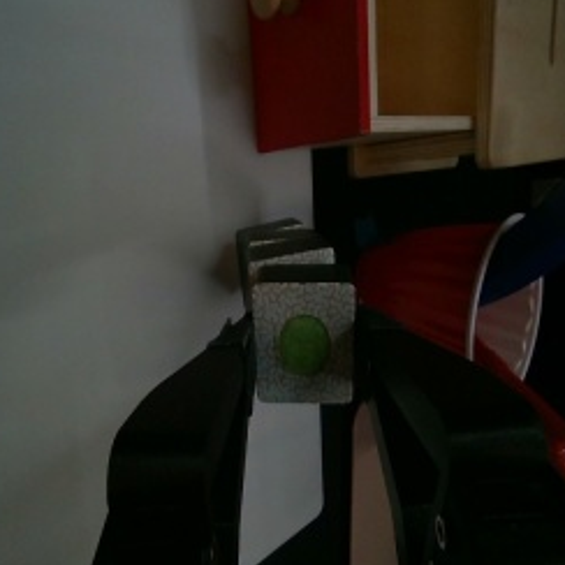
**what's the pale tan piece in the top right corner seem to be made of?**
It looks like it's made of wood.

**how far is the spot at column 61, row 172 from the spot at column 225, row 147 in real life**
About 8.8 centimetres

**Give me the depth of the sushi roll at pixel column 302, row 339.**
About 12.2 centimetres

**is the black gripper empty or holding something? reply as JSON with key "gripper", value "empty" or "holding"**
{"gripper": "holding"}

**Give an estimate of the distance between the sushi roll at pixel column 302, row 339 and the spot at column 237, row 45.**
About 15.7 centimetres

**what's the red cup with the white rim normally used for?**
It's normally used for holding drinks.

